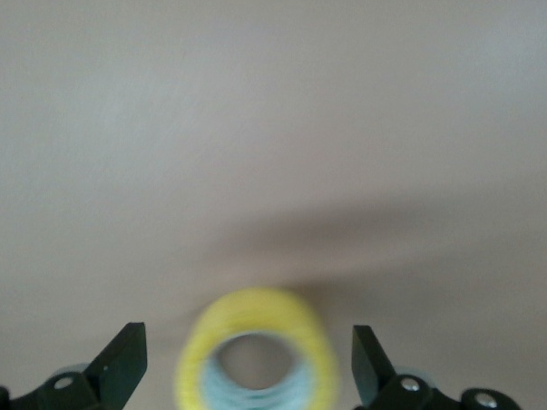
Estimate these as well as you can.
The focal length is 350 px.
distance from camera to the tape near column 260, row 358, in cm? 30.1 centimetres.
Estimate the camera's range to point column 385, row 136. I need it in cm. 28.3 centimetres.
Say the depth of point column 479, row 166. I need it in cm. 28.7 centimetres.
